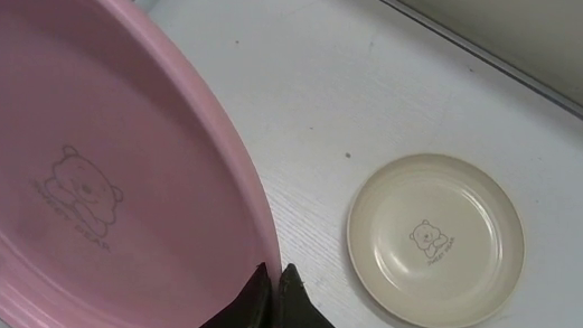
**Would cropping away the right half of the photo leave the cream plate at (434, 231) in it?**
no

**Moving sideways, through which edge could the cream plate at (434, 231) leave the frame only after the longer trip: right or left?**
left

